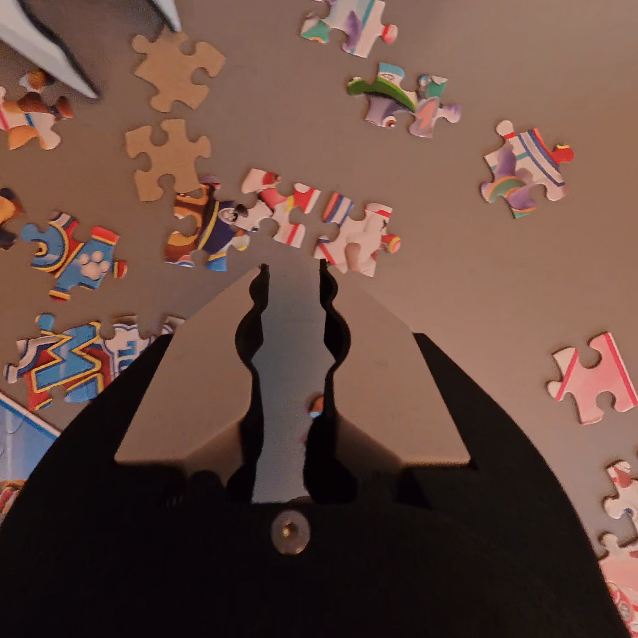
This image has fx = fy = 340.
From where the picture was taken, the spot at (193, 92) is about 17 cm away.
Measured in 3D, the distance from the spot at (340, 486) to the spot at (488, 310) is 12 cm.
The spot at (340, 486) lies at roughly 19 cm from the camera.
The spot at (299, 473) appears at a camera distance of 18 cm.
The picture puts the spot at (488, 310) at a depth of 19 cm.
